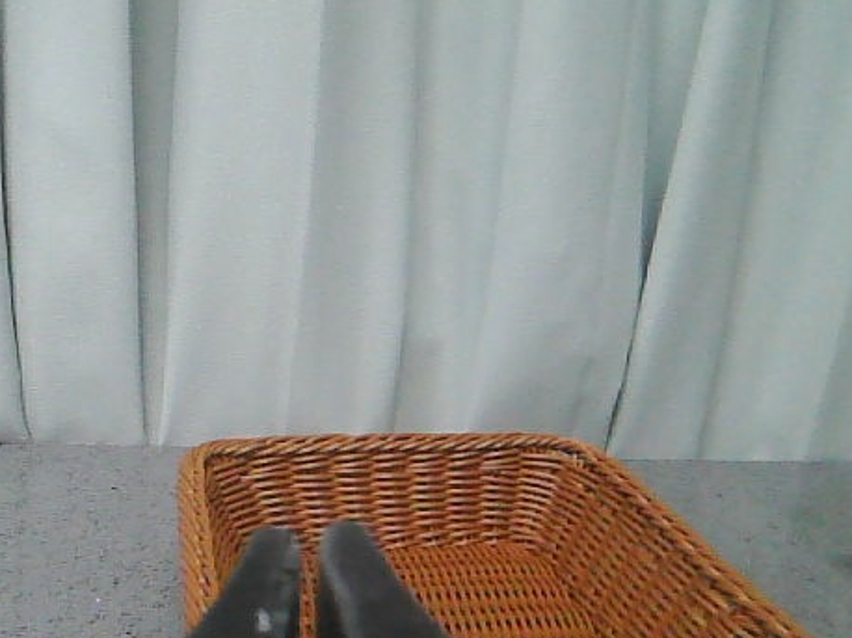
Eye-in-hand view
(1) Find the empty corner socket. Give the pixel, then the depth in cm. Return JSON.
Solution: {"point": null, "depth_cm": null}
